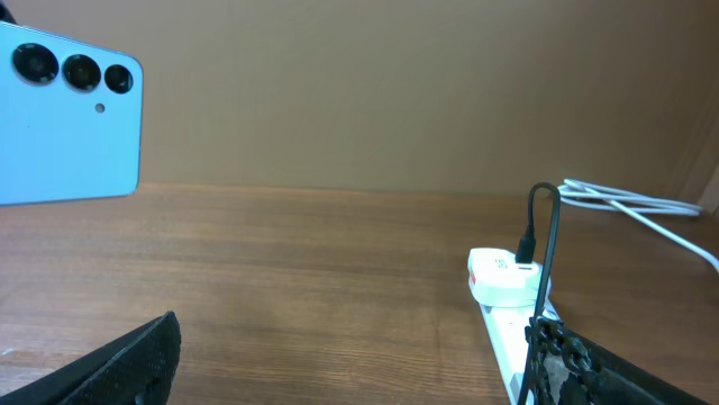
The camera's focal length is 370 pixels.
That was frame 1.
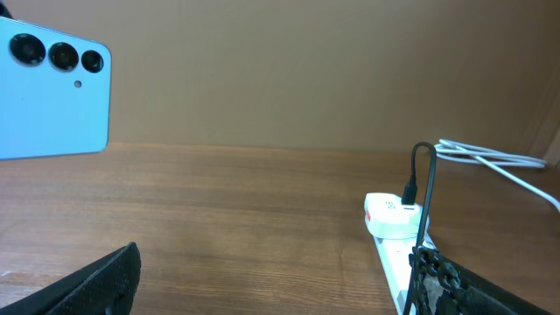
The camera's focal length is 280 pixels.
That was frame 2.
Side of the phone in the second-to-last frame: left.
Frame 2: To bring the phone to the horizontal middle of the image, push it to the right.
